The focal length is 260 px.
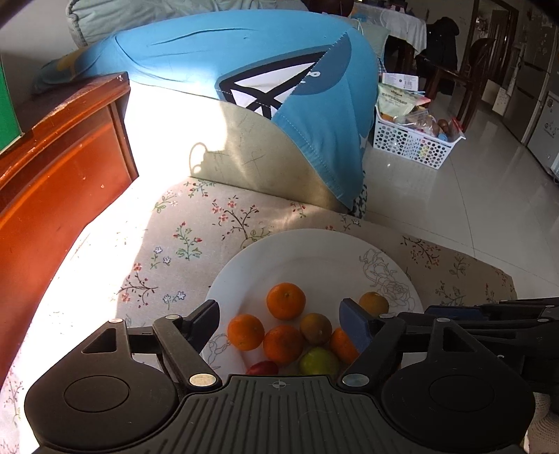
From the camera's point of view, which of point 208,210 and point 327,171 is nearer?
point 327,171

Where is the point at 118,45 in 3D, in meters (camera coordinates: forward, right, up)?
(0.210, -0.204, 0.246)

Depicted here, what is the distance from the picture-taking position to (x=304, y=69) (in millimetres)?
195

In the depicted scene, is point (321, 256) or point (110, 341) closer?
point (110, 341)

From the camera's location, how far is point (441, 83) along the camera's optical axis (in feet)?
5.137

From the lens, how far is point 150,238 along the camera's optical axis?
0.275 metres

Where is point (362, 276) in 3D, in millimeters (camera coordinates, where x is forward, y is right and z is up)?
(249, 81, -35)

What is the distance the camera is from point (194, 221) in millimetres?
291

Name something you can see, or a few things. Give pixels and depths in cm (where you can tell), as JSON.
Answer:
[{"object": "blue cushion", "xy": [245, 70], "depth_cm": 21.0}, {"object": "red-brown wooden cabinet", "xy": [52, 168]}, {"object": "brown fruit", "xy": [315, 328], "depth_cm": 19.4}, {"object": "white basket", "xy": [412, 140], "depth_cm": 96.0}, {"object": "green fruit", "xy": [319, 362], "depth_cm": 17.5}, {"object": "white plate", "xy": [314, 255], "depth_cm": 26.0}]

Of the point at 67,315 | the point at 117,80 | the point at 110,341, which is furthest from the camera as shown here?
the point at 117,80

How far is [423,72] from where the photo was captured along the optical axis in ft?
5.050

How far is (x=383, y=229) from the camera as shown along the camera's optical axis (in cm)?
29.1

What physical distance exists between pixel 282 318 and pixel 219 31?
10.73 inches

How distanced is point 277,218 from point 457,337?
0.779 feet

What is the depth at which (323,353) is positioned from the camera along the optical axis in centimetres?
18.0

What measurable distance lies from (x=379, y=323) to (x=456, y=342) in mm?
40

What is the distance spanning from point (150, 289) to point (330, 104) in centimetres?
24.9

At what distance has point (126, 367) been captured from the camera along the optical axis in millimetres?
58
